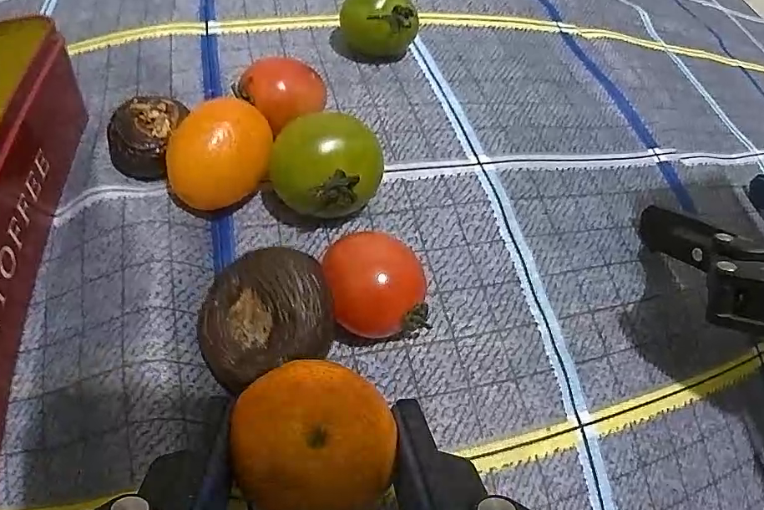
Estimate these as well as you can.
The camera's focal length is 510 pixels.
Of the pair the red tomato near (x=375, y=275) and the orange fruit near (x=310, y=430), the one farther out is the red tomato.
From the image, the width of the green tomato near (x=324, y=155) is estimated at 3.5 cm.
Between the wrinkled dark fruit near (x=264, y=317) and the green tomato near (x=324, y=155), the lens is nearest to the wrinkled dark fruit.
